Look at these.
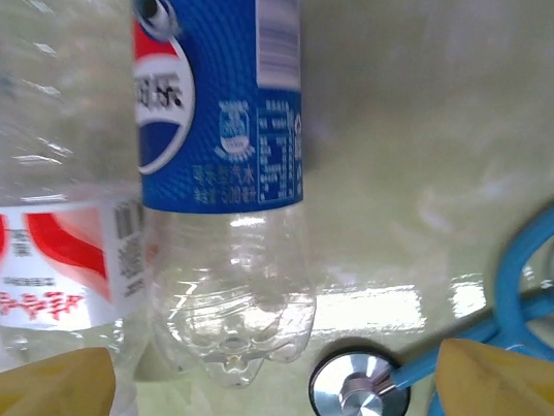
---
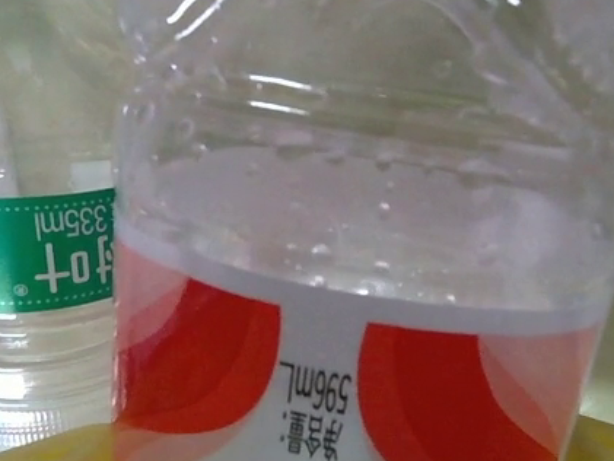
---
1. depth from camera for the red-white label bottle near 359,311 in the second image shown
56mm
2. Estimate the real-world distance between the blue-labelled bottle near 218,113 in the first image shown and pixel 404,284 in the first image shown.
111mm
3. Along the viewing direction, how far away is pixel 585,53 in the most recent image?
94mm
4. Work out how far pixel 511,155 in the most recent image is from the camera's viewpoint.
100mm
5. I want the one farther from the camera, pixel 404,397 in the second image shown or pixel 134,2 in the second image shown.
Pixel 134,2 in the second image shown
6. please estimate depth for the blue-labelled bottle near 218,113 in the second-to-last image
122mm
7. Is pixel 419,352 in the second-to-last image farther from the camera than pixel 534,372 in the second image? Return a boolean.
True
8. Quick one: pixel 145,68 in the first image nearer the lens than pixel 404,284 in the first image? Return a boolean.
True
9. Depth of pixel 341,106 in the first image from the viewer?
168mm
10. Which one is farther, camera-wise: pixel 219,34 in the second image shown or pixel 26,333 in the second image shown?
Pixel 219,34 in the second image shown
